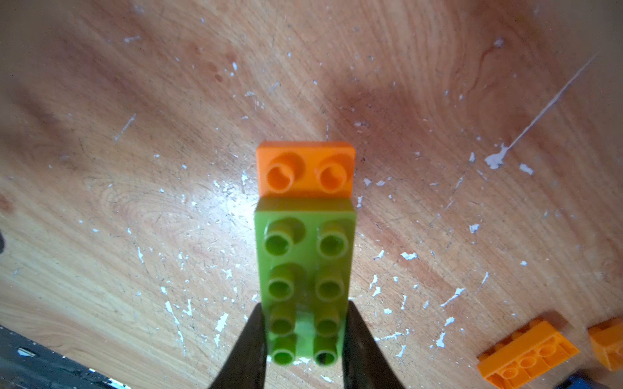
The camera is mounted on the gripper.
Edge to edge, the long lime green brick seen at (303, 229) spans thirty-two millimetres.
Looking through the camera, the long lime green brick seen at (303, 229) is about seventy-one millimetres away.
The depth at the orange brick seen at (301, 169) is seventy-two millimetres.
